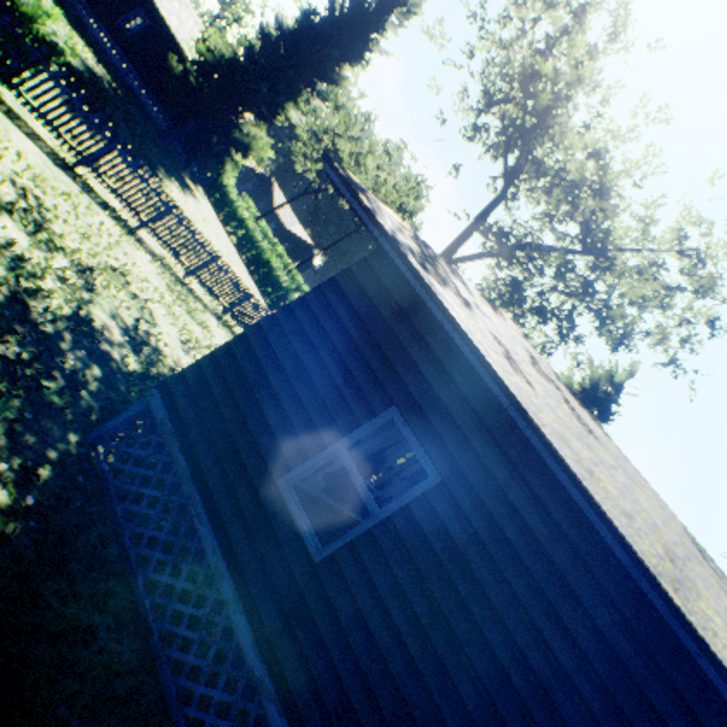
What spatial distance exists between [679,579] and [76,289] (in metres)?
9.67

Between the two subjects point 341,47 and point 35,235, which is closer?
point 35,235

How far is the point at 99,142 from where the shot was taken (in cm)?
1425

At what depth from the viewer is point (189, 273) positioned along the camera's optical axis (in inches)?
736

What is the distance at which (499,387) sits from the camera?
4.87 m

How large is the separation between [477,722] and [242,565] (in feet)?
9.23

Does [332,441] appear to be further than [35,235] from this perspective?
No

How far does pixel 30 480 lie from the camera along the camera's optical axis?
5.89 meters

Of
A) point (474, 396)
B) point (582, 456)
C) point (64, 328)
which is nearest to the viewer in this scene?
point (582, 456)

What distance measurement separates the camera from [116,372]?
31.0 ft

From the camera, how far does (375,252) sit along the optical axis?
24.4ft

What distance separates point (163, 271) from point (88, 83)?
43.4 feet

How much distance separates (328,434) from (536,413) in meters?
2.54

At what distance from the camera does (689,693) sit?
180 inches

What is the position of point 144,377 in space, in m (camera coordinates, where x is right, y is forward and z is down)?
(-3.88, 10.25, 0.24)

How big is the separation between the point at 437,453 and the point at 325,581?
1769 mm

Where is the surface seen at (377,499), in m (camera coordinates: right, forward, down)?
(0.44, 15.14, 3.71)

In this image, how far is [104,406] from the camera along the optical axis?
826 cm

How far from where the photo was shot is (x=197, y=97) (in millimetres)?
37754

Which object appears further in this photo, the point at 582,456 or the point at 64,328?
the point at 64,328

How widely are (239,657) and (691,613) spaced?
4320 mm

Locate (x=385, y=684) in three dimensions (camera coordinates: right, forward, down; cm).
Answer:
(23, 528, 304)

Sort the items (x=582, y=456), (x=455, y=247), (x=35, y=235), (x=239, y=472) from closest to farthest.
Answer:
(x=582, y=456), (x=239, y=472), (x=35, y=235), (x=455, y=247)
